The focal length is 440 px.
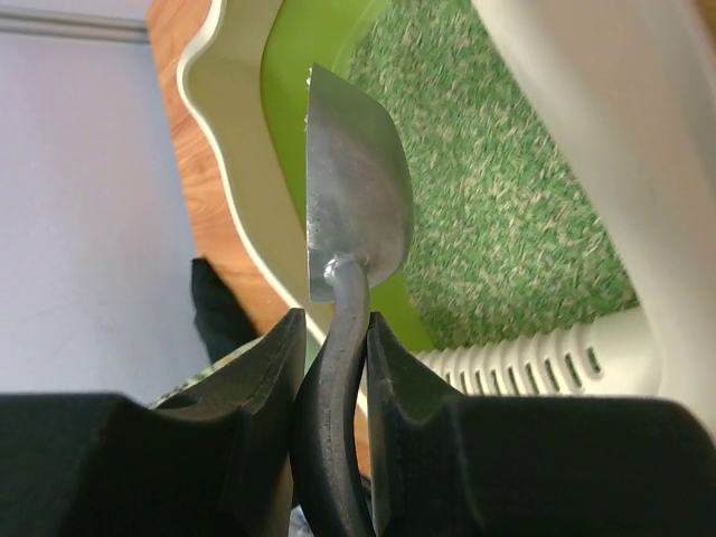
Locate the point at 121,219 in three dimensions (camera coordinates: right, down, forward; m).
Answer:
(-0.426, -0.084, 0.789)

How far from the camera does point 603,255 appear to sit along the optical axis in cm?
25.9

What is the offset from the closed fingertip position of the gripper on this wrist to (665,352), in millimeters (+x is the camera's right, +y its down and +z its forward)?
(123, 13, 12)

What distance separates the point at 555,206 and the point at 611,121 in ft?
0.46

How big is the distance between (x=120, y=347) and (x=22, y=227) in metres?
0.26

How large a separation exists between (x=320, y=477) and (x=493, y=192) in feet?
0.84

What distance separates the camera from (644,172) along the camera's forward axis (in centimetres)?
14.1

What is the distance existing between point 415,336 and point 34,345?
0.68 metres

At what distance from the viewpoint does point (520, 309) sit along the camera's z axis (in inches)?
12.31

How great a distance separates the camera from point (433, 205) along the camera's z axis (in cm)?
34.8

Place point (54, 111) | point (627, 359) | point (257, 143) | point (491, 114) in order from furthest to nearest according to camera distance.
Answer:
1. point (54, 111)
2. point (257, 143)
3. point (491, 114)
4. point (627, 359)

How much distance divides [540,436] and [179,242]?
2.960 feet

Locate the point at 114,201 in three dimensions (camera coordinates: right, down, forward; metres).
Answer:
(-0.434, -0.115, 0.781)

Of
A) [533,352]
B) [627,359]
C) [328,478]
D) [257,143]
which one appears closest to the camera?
[328,478]

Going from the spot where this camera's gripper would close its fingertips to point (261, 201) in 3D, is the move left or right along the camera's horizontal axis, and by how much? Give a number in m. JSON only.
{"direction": "left", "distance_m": 0.066}

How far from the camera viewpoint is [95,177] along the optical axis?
0.76 metres

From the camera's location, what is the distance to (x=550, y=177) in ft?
0.89

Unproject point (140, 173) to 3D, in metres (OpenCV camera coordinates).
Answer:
(-0.399, -0.171, 0.806)

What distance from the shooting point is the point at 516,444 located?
31 millimetres

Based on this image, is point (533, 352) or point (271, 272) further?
point (271, 272)

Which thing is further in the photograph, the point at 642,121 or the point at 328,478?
the point at 642,121

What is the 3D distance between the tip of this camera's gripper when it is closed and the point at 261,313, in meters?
0.54

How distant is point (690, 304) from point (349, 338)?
0.405 feet

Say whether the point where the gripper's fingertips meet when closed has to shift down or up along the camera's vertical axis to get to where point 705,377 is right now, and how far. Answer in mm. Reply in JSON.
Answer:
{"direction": "down", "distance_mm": 21}

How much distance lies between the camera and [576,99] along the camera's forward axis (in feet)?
0.45

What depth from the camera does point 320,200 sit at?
0.464 feet

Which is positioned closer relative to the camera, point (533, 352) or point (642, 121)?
point (642, 121)
